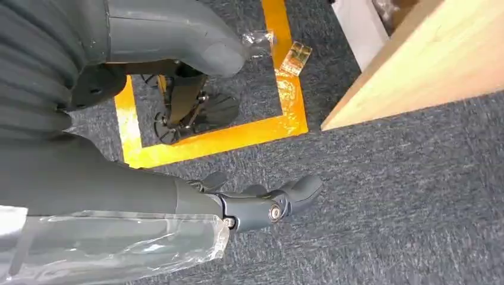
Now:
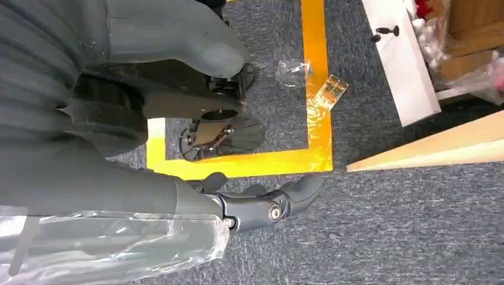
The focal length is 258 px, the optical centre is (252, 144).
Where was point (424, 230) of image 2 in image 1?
[397, 173]
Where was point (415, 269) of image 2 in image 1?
[394, 211]
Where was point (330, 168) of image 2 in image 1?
[305, 131]
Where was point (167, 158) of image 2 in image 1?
[144, 145]
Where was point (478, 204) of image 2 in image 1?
[440, 142]
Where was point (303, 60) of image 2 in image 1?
[266, 31]
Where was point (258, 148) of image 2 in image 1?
[234, 121]
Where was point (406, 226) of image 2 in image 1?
[381, 173]
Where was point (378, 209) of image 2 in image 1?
[355, 161]
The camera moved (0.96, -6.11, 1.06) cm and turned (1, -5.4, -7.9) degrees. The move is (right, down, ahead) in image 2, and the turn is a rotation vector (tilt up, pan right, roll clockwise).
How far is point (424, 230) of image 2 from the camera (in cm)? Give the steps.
In image 1: (397, 173)
Lens distortion: small
Without the rotation = (397, 173) rotated by (-1, 5.4, 7.9) degrees = (425, 202)
Shift in y = 202 - 230 = -28 px
Pixels from centre = 202 - 144 = 58 px
Depth = (focal length × move down - pixels from centre × move ahead) / shift = (258 × (-6.11) - 58 × 1.06) / (-28) = (-1576.38 - 61.48) / (-28) = -1637.86 / (-28) = 58.5 cm
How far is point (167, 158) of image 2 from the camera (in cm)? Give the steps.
In image 1: (144, 145)
Lens distortion: small
Without the rotation = (144, 145) rotated by (-1, 5.4, 7.9) degrees = (172, 137)
Shift in y = 137 - 158 = -21 px
Pixels from centre = 137 - 144 = -7 px
Depth = (focal length × move down - pixels from centre × move ahead) / shift = (258 × (-6.11) - (-7) × 1.06) / (-21) = (-1576.38 - (-7.42)) / (-21) = -1568.96 / (-21) = 74.7 cm
